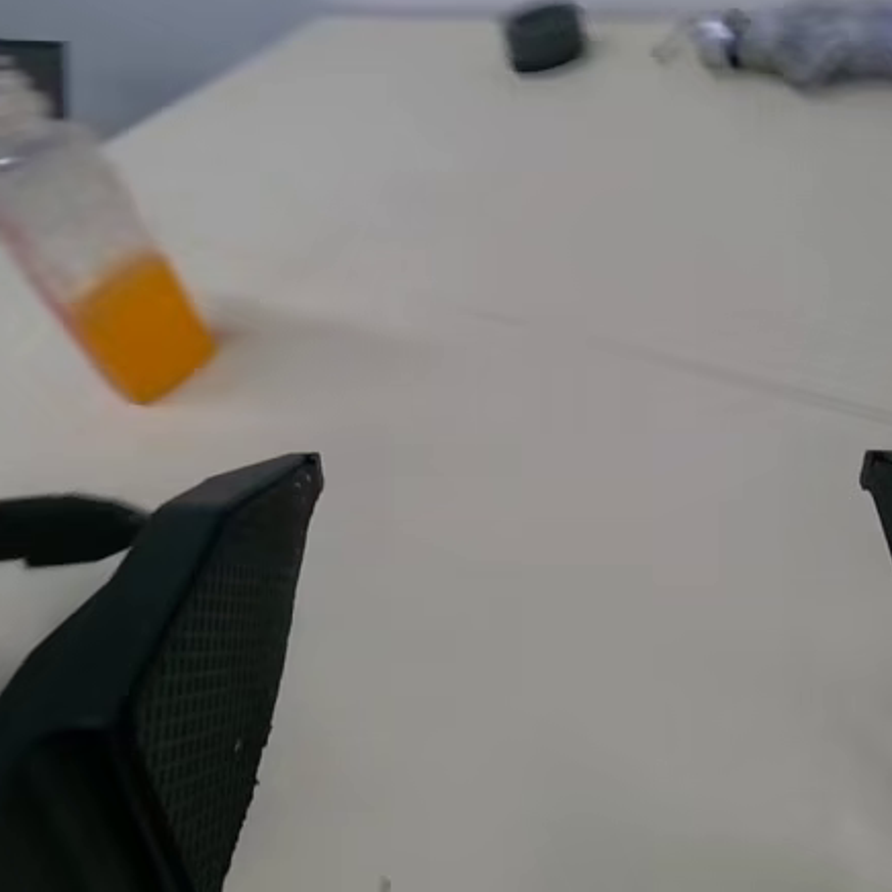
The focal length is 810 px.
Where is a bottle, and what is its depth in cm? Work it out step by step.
Pixel: (37, 174)
Edge pixels: (23, 269), (126, 190)
Size in pixels = sqrt((126 - 23)^2 + (269 - 190)^2) = 130 px
True size: about 6.2 cm
Depth = focal length * true size / size in pixels = 810 * 6.2 / 130 = 38.6 cm
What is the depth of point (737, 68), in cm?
56.1
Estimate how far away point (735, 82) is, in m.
0.550
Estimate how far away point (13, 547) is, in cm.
28.7
